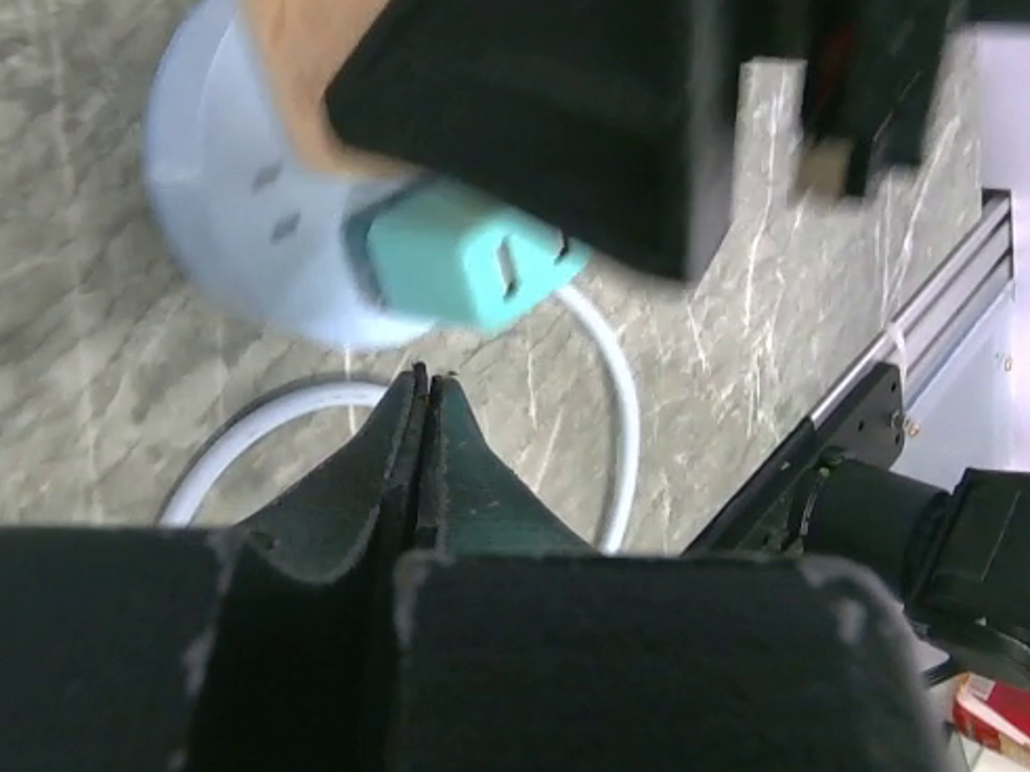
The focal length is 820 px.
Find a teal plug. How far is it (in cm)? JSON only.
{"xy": [437, 254], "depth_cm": 17.4}
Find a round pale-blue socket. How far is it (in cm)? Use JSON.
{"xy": [227, 206], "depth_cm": 19.0}
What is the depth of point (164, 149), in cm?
20.0
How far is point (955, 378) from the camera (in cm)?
56.9
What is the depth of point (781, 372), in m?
0.420
